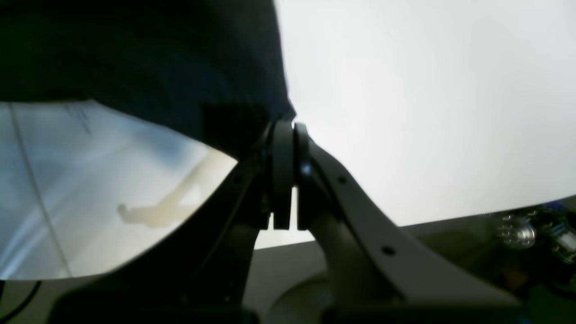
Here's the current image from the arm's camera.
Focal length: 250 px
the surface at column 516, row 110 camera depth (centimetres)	22.8
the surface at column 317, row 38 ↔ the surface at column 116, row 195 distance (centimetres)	16.3
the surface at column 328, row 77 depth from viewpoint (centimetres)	16.7
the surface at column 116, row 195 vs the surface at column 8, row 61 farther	surface at column 116, row 195
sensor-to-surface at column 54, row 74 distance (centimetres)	11.8
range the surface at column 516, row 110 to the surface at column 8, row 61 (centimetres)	36.7
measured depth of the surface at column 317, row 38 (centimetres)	15.6
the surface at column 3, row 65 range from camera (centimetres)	11.8
